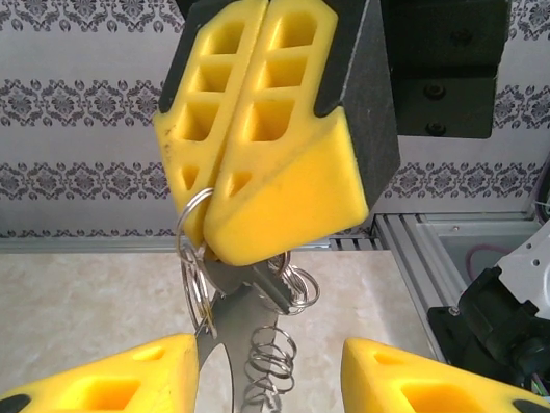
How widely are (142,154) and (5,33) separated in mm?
232

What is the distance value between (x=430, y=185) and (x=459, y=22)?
2.065 feet

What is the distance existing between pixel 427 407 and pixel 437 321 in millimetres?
511

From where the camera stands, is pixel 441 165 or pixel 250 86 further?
pixel 441 165

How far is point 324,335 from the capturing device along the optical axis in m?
0.523

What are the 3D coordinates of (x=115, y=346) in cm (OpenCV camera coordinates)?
(-19.5, 17.2, 49.5)

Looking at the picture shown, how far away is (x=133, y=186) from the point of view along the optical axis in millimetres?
667

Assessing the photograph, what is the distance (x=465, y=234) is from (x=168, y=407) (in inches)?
28.01

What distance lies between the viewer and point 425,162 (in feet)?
2.215

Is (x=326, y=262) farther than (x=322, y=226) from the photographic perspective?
Yes

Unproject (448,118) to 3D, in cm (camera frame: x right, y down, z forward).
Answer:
(5.6, -2.8, 13.1)

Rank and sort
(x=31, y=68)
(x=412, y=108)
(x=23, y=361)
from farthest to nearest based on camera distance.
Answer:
1. (x=31, y=68)
2. (x=23, y=361)
3. (x=412, y=108)

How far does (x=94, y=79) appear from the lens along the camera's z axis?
560 millimetres

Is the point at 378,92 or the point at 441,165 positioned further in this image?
the point at 441,165

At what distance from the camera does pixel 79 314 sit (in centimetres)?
53.0

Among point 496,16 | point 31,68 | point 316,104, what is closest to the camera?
point 316,104

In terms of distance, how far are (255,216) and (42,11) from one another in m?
0.563

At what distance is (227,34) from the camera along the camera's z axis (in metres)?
0.107

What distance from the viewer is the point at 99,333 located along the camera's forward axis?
0.509m

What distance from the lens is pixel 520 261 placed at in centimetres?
39.1

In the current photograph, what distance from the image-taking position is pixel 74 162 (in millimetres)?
634

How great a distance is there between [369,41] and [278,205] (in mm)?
42

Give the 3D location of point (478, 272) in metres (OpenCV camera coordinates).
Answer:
(0.312, 0.100, 0.628)
